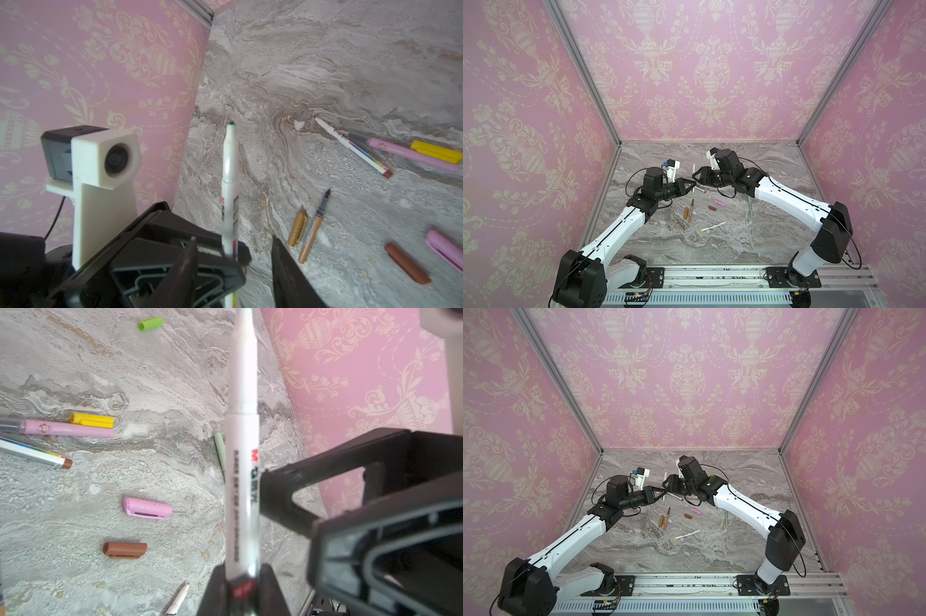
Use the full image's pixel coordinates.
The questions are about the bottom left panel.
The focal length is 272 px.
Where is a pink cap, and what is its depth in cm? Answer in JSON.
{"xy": [148, 508], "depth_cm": 30.1}
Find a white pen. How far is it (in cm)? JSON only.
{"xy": [241, 436], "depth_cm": 7.9}
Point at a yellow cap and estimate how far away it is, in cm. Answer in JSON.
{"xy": [91, 420], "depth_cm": 28.0}
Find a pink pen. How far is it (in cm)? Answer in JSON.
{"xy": [57, 428], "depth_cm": 25.2}
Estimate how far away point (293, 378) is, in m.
0.811
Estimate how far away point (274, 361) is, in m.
0.749
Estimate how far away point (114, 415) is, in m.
0.312
